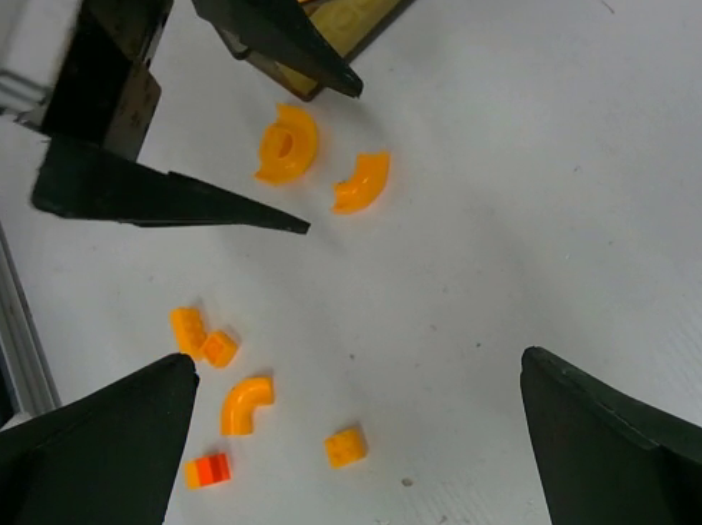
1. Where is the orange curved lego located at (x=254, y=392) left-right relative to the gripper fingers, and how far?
left: 0.064 m
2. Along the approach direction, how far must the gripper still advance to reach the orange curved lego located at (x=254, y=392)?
0.082 m
